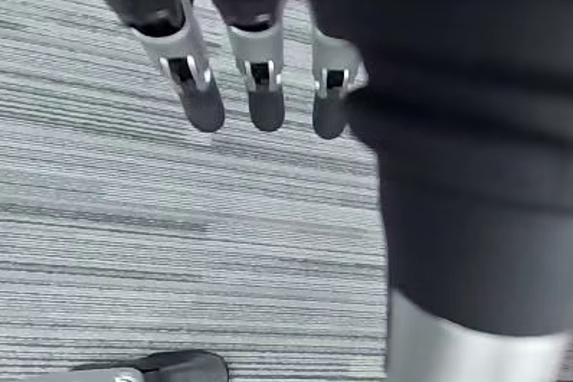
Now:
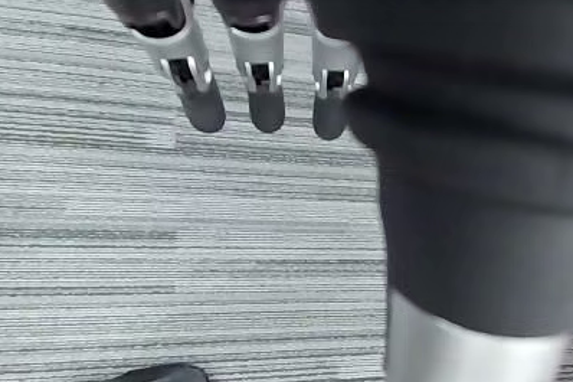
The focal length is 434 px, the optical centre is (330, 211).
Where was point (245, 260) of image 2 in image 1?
[269, 256]
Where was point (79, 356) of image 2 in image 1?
[107, 335]
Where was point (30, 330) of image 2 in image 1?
[63, 307]
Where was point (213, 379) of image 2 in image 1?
[232, 367]
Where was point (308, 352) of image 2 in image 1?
[322, 349]
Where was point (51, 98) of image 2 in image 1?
[98, 89]
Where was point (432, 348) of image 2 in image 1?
on the gripper
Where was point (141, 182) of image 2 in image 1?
[177, 175]
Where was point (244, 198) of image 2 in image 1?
[272, 197]
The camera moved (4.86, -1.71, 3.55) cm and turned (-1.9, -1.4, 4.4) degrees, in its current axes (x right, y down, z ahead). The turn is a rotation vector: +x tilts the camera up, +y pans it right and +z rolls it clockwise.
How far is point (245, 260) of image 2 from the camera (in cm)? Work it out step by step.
In image 1: (269, 256)
Lens distortion: small
Corrected for the turn = (269, 256) rotated by (1.9, 1.4, -4.4) degrees = (283, 246)
Parallax in x = 283 - 245 = 38 px
Pixels from centre = 283 - 330 = -47 px
Depth = (focal length * move right - pixels from centre * move ahead) / parallax = (434 * 4.86 - (-47) * 3.55) / 38 = (2109.24 - (-166.85)) / 38 = 2276.09 / 38 = 59.9 cm
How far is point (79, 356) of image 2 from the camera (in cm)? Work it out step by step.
In image 1: (107, 335)
Lens distortion: small
Corrected for the turn = (107, 335) rotated by (1.9, 1.4, -4.4) degrees = (132, 334)
Parallax in x = 132 - 79 = 53 px
Pixels from centre = 132 - 330 = -198 px
Depth = (focal length * move right - pixels from centre * move ahead) / parallax = (434 * 4.86 - (-198) * 3.55) / 53 = (2109.24 - (-702.9)) / 53 = 2812.14 / 53 = 53.1 cm
